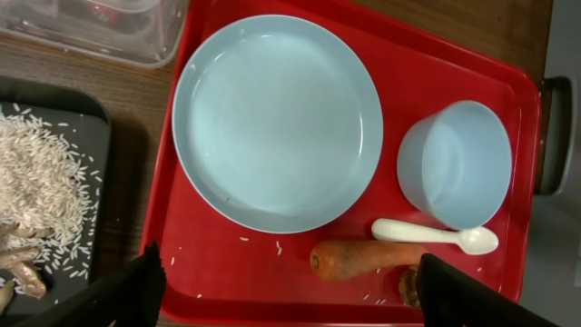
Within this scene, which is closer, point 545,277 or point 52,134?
point 52,134

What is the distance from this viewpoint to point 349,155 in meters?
0.284

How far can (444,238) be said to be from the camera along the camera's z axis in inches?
12.13

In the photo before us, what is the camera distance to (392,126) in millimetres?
306

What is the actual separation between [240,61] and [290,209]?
0.453ft

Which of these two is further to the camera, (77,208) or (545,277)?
(545,277)

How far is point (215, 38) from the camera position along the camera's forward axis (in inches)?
9.33

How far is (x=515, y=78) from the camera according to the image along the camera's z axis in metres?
0.347

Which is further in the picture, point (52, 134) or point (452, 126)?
point (452, 126)

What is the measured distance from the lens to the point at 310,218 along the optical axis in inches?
10.34

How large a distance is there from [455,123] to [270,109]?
0.647 feet

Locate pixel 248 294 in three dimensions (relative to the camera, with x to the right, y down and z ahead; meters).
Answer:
(-0.037, 0.114, 0.257)

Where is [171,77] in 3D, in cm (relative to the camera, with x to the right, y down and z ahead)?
(-10.0, -7.3, 24.5)

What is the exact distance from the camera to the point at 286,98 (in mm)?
270

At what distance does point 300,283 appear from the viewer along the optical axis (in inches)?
10.69

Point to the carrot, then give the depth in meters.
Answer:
[364,257], 0.258 meters

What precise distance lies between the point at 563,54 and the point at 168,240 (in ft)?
1.621

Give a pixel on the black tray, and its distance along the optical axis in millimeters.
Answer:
(91,127), 224 millimeters

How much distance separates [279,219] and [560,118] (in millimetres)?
369
